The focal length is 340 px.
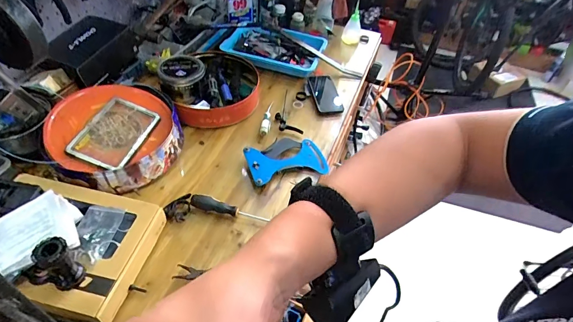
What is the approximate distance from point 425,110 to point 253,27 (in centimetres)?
158.7

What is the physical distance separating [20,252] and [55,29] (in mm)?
594

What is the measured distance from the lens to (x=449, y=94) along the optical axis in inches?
103.23

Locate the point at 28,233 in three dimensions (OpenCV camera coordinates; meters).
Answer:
(-0.423, 0.118, 0.565)

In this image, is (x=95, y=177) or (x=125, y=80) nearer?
(x=95, y=177)

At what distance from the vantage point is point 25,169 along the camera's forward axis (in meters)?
0.812

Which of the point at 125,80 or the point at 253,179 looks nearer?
the point at 253,179

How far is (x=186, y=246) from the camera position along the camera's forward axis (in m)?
0.702

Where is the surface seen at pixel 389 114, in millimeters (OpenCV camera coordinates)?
(712, -322, 2370)

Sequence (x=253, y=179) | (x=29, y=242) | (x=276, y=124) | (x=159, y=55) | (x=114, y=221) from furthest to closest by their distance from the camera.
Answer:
(x=159, y=55) > (x=276, y=124) > (x=253, y=179) > (x=114, y=221) > (x=29, y=242)

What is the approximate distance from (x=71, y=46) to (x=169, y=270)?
2.078 feet

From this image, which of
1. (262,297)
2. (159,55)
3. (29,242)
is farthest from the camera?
(159,55)

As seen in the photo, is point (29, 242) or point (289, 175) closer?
point (29, 242)

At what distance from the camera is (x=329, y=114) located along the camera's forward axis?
1.010 metres

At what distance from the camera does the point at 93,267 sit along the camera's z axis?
0.596m

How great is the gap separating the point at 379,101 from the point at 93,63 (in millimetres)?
1720

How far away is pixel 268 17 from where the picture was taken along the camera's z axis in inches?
43.56

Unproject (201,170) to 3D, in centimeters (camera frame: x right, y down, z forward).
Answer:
(-21.1, 2.3, 85.4)

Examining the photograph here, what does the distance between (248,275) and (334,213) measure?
0.259ft

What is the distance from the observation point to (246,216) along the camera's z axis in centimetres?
74.4

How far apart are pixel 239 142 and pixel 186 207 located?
10.20 inches

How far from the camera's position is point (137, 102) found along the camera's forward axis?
0.836 metres

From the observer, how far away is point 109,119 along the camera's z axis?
0.804 metres
